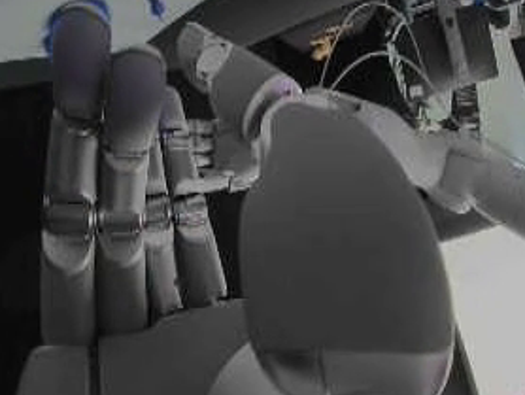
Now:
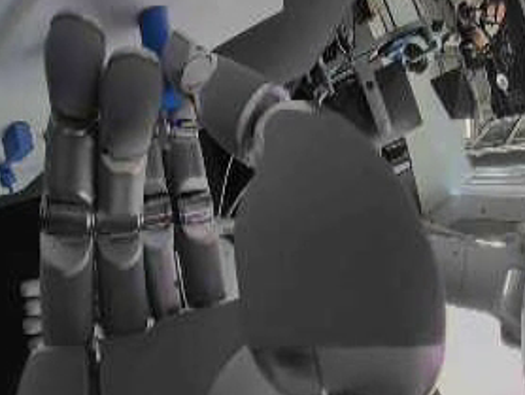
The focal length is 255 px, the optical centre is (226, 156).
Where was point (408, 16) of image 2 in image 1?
out of view
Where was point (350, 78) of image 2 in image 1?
[429, 12]
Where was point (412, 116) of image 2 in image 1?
[489, 62]
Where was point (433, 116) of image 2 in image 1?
[508, 78]
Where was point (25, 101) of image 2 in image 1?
out of view
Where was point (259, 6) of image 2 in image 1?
out of view
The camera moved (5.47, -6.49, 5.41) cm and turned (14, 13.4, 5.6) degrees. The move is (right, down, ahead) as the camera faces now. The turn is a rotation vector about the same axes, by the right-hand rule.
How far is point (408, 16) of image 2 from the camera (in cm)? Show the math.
Same point in image 1: out of view, so can't triangulate
Estimated depth ≈ 243.8 cm
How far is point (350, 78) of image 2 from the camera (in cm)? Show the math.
Same point in image 1: (429, 12)
Lens distortion: too large to triangulate
Estimated depth ≈ 124.7 cm
